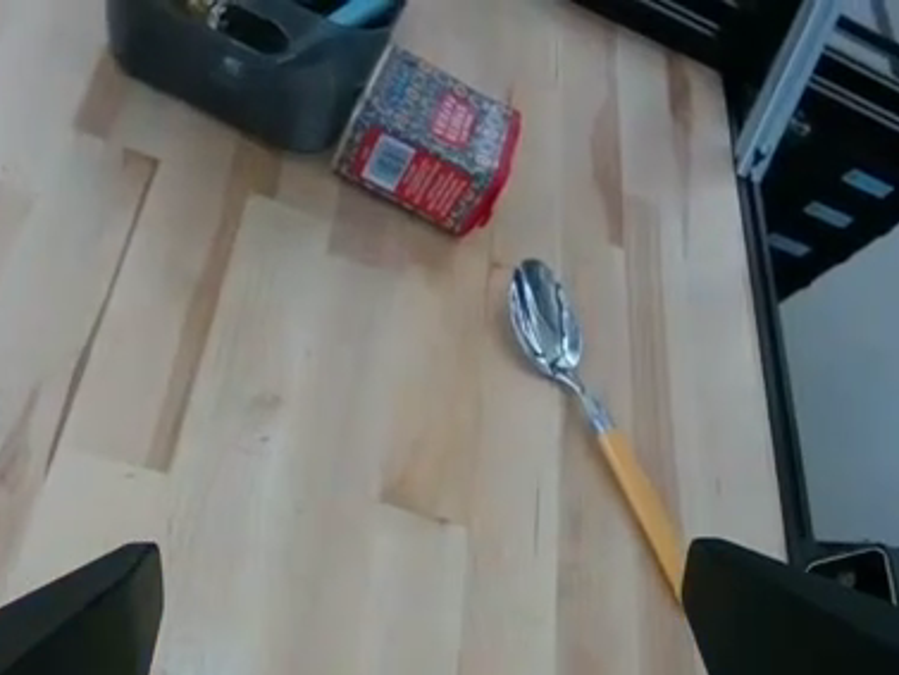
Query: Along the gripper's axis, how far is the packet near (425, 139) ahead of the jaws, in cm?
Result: 30.3
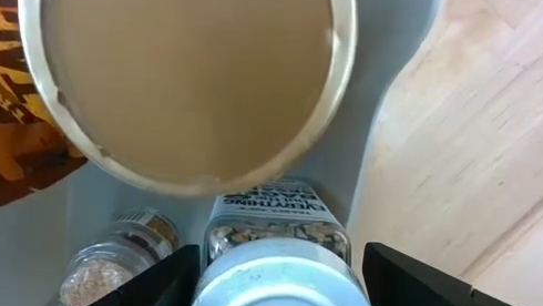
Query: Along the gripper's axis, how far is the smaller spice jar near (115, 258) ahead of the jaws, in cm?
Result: 2.7
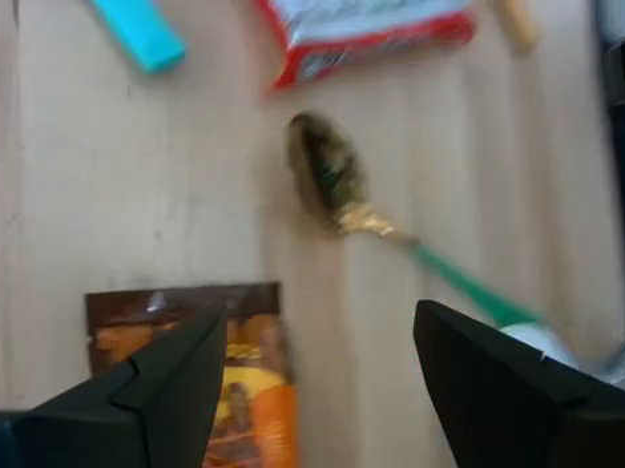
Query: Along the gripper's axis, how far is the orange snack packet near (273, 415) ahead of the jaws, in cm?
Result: 3.7
